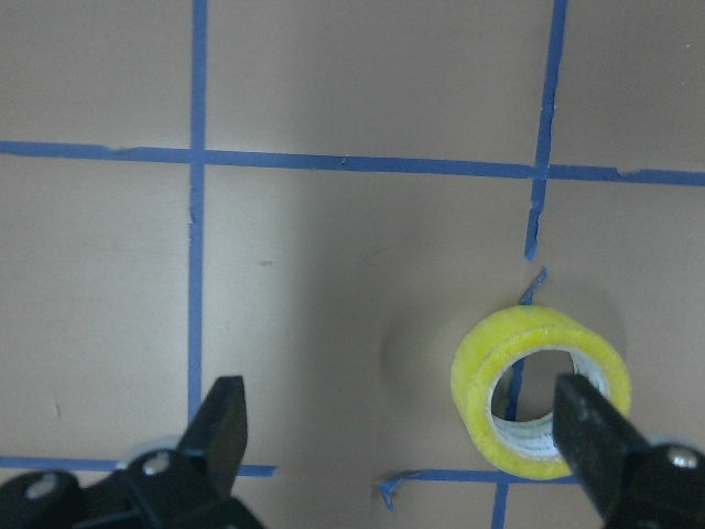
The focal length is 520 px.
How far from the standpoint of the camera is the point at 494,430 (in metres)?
0.343

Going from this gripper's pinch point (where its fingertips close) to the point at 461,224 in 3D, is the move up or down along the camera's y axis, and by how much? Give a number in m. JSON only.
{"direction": "up", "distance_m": 0.066}

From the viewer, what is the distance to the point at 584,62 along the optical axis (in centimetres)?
34.9

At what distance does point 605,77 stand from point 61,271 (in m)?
0.404

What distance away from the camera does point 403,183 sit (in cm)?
36.1

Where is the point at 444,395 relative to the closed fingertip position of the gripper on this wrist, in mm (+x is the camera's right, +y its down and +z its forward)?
(52, 61, 231)

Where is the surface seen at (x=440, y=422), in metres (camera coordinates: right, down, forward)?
(0.060, 0.122, 0.393)

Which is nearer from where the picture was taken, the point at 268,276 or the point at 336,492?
the point at 268,276

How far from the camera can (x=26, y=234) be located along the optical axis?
36.2 cm

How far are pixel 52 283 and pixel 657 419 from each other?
46.4 centimetres

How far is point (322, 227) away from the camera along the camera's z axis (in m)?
0.365

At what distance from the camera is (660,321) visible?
0.383 meters

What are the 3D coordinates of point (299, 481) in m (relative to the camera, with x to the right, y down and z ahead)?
(-0.048, 0.169, 0.399)

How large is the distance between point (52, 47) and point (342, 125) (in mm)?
199

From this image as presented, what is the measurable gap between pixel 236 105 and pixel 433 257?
0.566 ft

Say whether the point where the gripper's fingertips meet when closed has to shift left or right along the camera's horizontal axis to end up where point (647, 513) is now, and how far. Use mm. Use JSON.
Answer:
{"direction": "right", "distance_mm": 32}

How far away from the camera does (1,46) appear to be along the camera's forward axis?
1.115 feet

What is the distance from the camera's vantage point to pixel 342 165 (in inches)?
14.10

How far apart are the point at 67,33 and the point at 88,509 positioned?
345 mm

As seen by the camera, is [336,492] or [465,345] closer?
[465,345]

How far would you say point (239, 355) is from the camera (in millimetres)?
381

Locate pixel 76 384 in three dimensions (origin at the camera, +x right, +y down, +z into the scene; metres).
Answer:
(-0.212, 0.090, 0.382)

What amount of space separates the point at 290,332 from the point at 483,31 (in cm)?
24.8

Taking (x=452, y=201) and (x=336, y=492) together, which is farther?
(x=336, y=492)

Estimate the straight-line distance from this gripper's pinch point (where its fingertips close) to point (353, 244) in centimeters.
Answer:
21.6
